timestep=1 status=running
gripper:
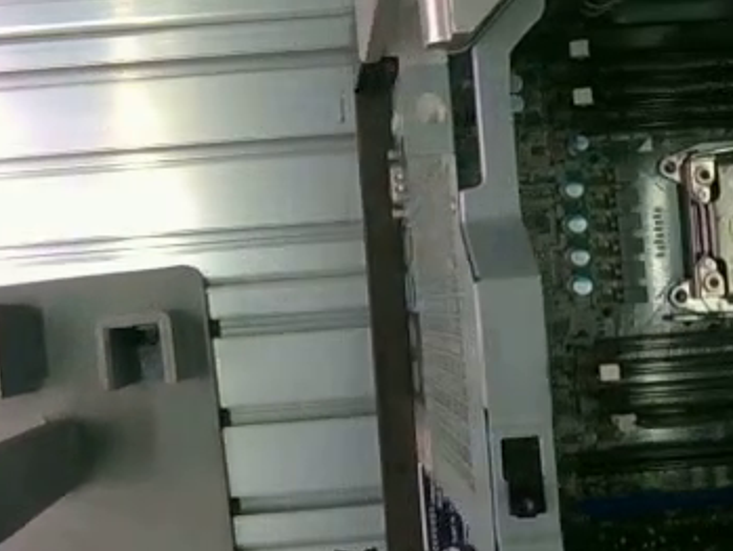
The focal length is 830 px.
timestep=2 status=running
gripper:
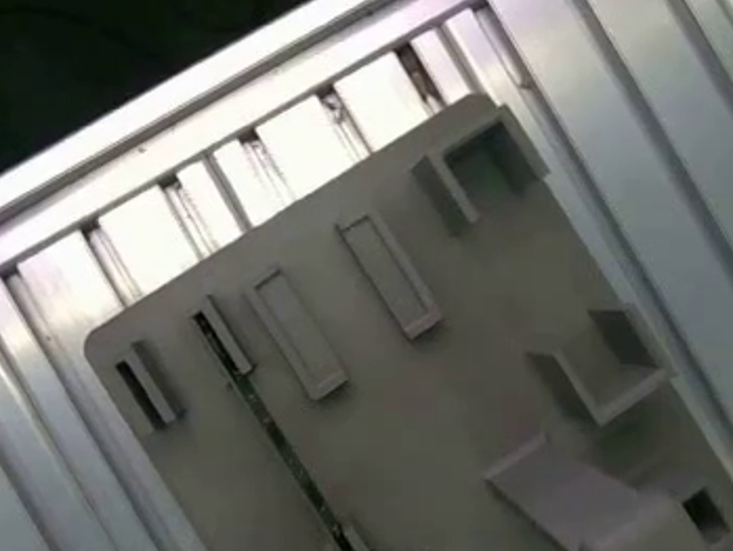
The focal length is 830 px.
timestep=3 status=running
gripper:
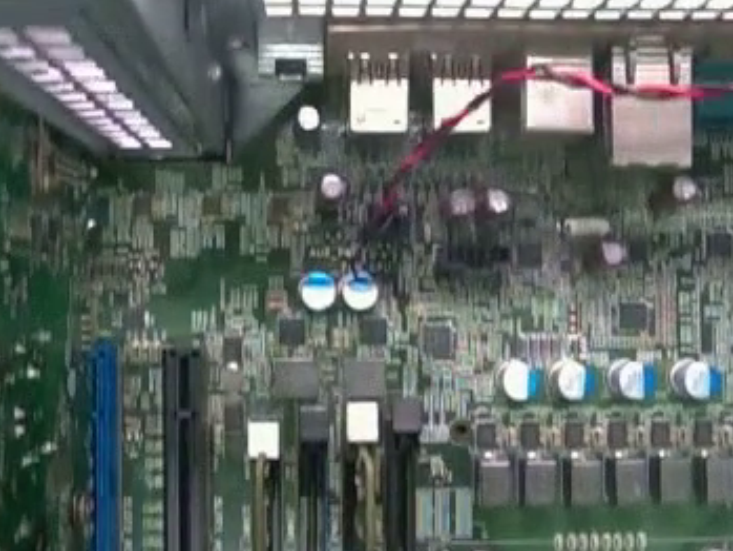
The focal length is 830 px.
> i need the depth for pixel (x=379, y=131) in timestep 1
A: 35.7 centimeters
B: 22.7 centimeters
A: 35.7 centimeters
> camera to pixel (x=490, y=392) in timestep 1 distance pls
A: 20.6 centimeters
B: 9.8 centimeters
A: 20.6 centimeters
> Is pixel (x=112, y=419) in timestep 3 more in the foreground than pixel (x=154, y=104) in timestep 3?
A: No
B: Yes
A: No
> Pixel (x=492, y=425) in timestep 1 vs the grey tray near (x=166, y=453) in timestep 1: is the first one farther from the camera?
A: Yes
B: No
B: No
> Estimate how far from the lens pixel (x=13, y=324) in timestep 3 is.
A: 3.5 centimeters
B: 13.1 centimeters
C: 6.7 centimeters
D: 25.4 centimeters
B: 13.1 centimeters
